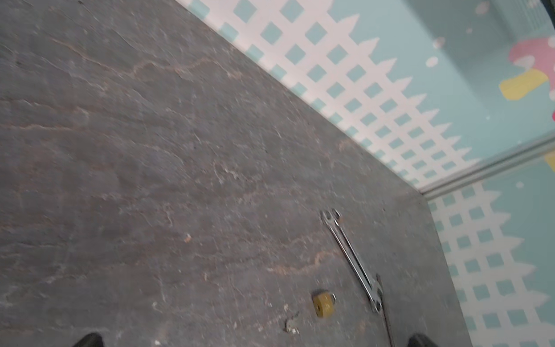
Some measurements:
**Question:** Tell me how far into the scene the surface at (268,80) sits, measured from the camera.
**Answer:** 53.2 cm.

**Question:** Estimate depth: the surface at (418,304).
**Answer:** 58.2 cm.

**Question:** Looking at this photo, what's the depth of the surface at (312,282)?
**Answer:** 39.8 cm.

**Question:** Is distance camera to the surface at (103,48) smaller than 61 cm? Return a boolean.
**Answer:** True

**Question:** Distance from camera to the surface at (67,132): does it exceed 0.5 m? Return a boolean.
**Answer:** False

